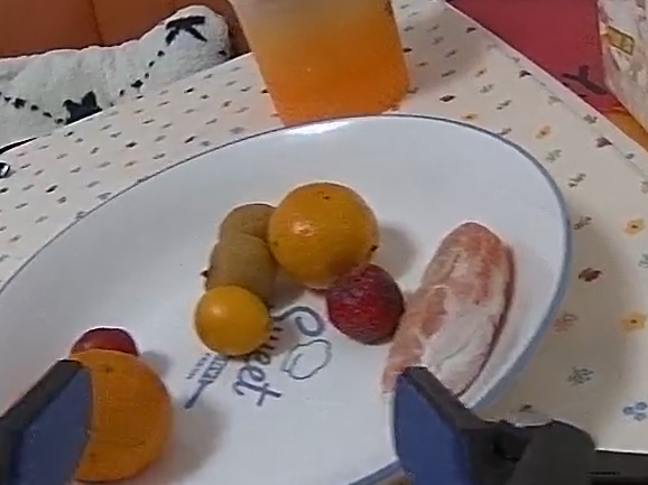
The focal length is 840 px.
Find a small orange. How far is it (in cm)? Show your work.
Pixel: (130, 402)
Endpoints: (120, 352), (126, 478)
Size in pixels = √((126 - 120)² + (478 - 352)²) = 126 px
True size ≈ 3.8 cm
Depth = focal length · true size / size in pixels = 840 · 3.8 / 126 = 25.3 cm
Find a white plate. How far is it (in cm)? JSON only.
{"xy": [279, 438], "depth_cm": 24.3}
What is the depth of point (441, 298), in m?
0.23
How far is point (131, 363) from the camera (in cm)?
24.7
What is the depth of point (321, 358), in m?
0.27
